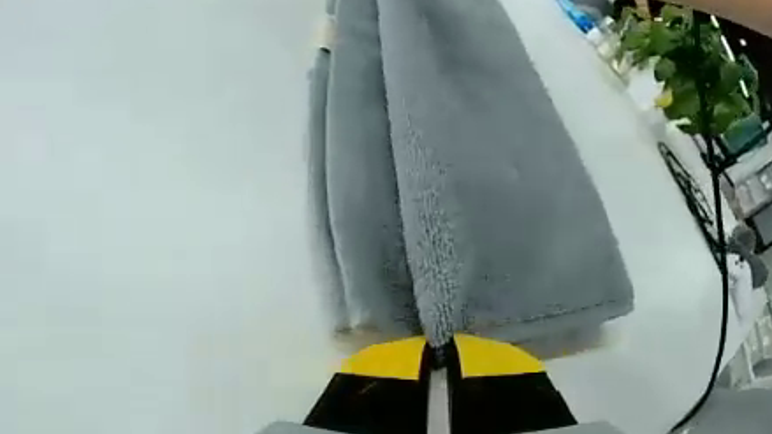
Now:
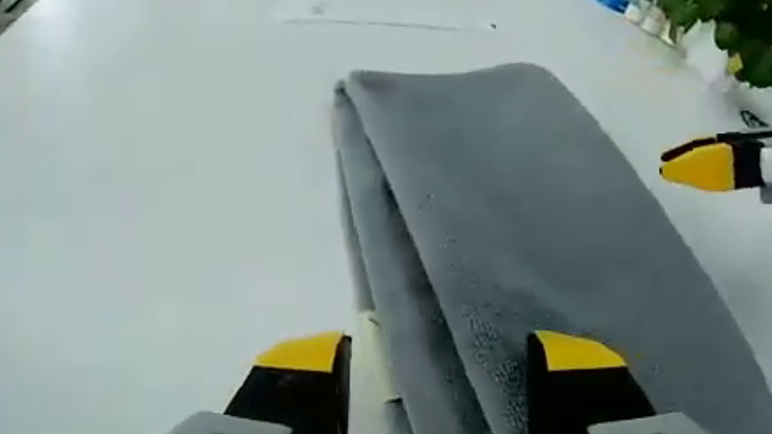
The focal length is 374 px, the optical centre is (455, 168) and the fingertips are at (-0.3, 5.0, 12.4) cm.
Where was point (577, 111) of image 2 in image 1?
[523, 51]
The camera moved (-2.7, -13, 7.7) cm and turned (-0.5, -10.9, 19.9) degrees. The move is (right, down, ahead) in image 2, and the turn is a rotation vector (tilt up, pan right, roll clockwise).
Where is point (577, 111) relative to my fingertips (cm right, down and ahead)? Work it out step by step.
In image 1: (523, 51)
Lens distortion: too large to triangulate
Estimated depth: about 27.6 cm
Right of the camera: about 9.4 cm
Down from the camera: about -4.4 cm
Offset = (right, down, depth) - fingertips = (9.4, -4.4, 27.6) - (-0.3, 5.0, 12.4) = (9.7, -9.4, 15.2) cm
If I closed now, would that point be between the fingertips? no
